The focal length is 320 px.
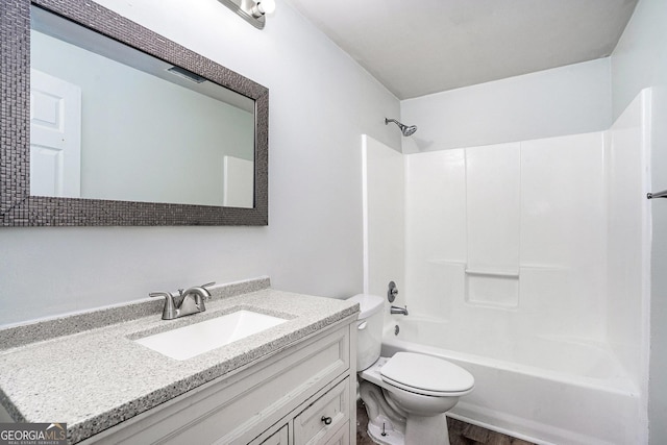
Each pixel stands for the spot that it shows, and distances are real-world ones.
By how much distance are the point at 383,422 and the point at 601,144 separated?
242 cm

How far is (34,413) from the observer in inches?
19.7

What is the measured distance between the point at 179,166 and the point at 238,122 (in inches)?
13.6

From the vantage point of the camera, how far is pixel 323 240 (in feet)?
6.24

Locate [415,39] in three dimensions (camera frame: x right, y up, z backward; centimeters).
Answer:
(52, 116, -200)

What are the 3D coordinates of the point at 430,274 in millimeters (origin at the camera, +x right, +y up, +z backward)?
(871, -466, -2816)

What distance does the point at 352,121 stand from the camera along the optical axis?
2211 mm

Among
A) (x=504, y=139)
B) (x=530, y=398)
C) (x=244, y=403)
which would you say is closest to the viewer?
(x=244, y=403)

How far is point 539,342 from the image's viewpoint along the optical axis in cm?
236

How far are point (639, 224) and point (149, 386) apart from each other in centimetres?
224

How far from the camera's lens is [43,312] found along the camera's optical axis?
2.75ft

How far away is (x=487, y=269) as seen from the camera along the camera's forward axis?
8.53 ft

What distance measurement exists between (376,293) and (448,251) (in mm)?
818

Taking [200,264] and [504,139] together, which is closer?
[200,264]

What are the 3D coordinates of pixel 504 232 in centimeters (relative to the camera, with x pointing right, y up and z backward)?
(139, -8, -255)

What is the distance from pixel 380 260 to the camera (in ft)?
8.22

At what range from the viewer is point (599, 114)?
230cm

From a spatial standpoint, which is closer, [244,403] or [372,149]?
[244,403]

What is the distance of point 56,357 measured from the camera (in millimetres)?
722

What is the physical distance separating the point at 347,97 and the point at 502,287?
1.92 m

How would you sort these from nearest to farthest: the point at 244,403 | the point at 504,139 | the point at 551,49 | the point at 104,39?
the point at 244,403 < the point at 104,39 < the point at 551,49 < the point at 504,139

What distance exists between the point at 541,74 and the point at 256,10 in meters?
2.26

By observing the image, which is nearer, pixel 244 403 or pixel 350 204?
pixel 244 403
